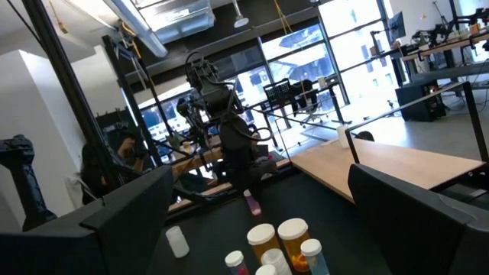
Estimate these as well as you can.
The distance between the lens and the white cap @ (293, 228) is 14.5in.
The white cap @ (293, 228) is approximately 1.7in in width.
